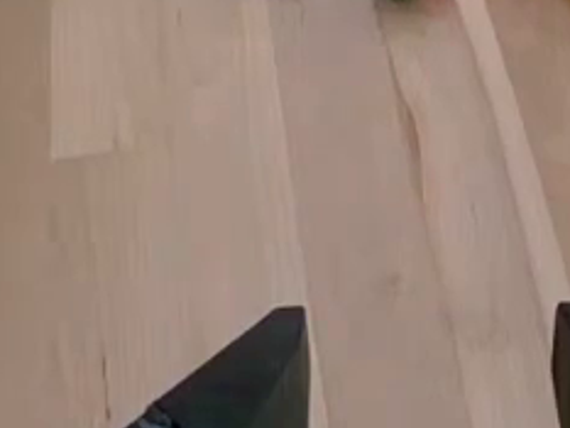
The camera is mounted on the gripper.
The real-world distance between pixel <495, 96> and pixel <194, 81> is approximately 12.5 cm.
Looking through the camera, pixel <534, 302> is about 28.4 cm away.
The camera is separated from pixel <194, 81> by 34.0 cm.
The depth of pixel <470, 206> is 30.3 cm.
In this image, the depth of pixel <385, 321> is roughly 28.6 cm.
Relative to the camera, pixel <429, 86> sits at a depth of 32.8 cm.
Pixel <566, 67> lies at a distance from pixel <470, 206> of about 7.9 cm.
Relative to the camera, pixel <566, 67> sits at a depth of 32.7 cm.
